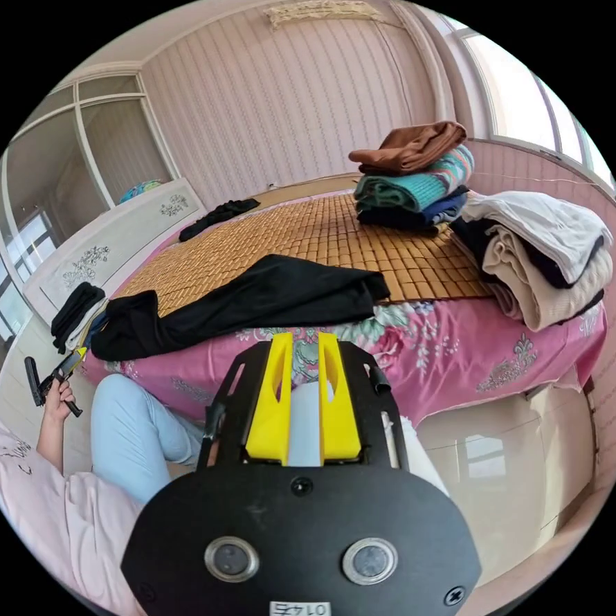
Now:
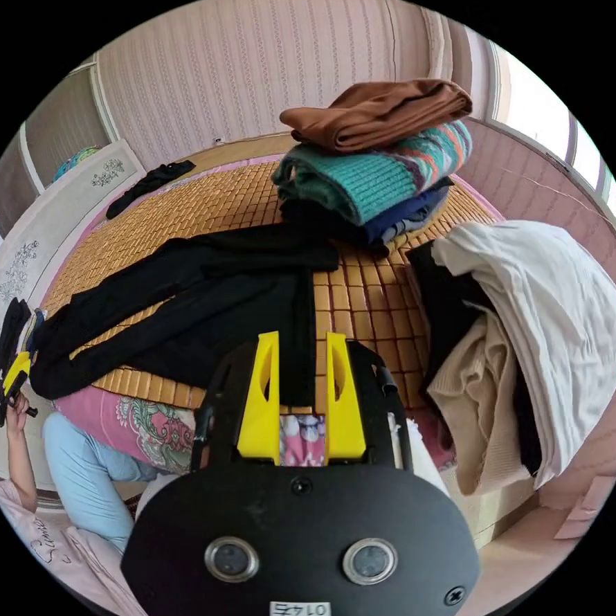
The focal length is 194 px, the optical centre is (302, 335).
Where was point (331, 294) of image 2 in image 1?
[410, 252]
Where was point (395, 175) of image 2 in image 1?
[433, 182]
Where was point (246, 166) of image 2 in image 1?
[310, 200]
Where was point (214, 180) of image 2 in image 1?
[288, 209]
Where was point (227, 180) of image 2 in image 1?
[300, 208]
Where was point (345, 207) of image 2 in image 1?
[409, 201]
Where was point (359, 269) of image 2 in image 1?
[422, 242]
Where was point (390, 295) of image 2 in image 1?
[446, 251]
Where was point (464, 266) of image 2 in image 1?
[478, 211]
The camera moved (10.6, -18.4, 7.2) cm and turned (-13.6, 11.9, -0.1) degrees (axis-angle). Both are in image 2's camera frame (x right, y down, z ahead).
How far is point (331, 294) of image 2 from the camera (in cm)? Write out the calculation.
Match in image 1: (410, 252)
Lens distortion: too large to triangulate
Estimated depth ~ 24.1 cm
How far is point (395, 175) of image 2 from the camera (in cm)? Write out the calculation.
Match in image 1: (433, 182)
Lens distortion: too large to triangulate
Estimated depth ~ 16.6 cm
